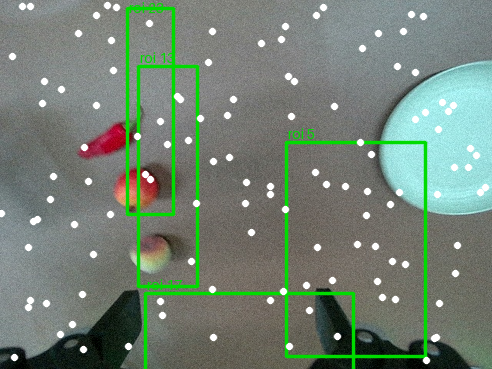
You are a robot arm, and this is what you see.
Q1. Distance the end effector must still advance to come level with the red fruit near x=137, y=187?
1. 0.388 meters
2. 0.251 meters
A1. 1. 0.388 meters

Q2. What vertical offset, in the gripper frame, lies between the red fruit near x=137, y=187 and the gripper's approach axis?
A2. Up 0.011 meters.

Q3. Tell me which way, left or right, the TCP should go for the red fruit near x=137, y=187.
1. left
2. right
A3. 1. left

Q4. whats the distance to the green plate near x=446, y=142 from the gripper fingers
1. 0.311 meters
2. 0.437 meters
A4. 2. 0.437 meters

